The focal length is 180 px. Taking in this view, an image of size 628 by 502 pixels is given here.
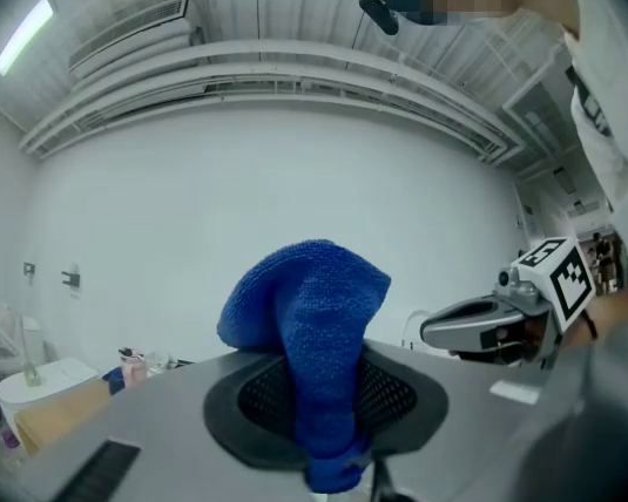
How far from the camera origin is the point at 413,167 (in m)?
1.25

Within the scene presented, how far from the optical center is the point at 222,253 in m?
0.95

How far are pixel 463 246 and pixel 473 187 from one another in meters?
0.73

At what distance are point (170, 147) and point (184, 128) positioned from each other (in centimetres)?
20.7

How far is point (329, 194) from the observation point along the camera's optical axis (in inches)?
43.30

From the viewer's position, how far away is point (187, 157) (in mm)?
1041

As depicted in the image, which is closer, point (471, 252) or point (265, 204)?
point (265, 204)

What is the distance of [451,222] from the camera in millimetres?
1212

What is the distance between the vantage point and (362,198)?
112.5cm

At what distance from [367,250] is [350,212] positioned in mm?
261

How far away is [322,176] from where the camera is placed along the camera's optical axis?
3.675 ft

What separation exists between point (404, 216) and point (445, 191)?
564 millimetres

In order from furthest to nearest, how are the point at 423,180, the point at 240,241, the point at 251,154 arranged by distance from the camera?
the point at 423,180 → the point at 251,154 → the point at 240,241

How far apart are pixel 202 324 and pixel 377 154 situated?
1.65 m

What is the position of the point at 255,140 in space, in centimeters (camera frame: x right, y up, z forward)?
(-42.4, 80.0, 112.5)

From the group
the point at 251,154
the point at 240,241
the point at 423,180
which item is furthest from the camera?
the point at 423,180

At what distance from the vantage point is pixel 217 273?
92.5 cm

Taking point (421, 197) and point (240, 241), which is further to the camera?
point (421, 197)

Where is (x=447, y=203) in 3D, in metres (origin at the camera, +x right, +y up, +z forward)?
(1.112, 0.397, 1.242)

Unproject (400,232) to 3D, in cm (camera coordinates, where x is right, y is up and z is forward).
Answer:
(58.4, 12.3, 111.8)

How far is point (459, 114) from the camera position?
107.8cm

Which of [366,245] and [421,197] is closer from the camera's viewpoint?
[366,245]

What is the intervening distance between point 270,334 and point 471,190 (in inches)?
82.38
